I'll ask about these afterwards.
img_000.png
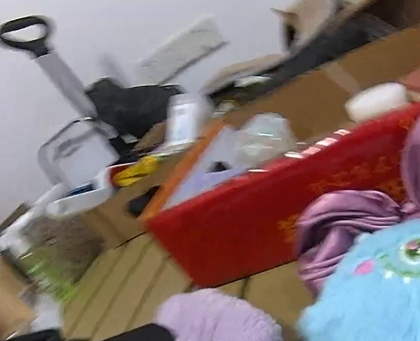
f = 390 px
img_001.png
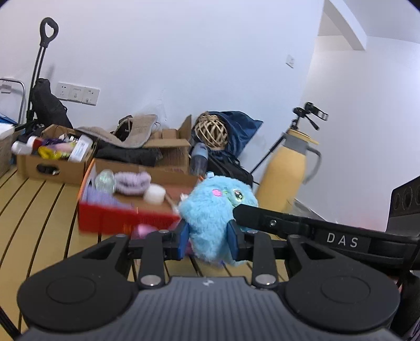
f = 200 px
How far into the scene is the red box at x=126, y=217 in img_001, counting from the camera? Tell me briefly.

It's 31.7 cm away.

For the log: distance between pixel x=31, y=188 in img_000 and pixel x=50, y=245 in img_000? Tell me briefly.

I get 95.0 cm.

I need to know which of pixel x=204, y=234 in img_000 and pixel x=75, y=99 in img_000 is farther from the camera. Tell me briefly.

That would be pixel x=75, y=99 in img_000.

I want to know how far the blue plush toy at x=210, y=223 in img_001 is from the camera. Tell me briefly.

About 14.1 cm from the camera.

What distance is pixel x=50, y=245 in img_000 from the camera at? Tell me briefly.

It's roughly 49.9 cm from the lens.

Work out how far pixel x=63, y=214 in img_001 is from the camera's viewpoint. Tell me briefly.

31.5 cm from the camera.

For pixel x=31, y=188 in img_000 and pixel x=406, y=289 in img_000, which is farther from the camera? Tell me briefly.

Pixel x=31, y=188 in img_000 is the more distant one.

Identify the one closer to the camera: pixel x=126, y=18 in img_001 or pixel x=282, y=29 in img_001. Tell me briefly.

That's pixel x=126, y=18 in img_001.

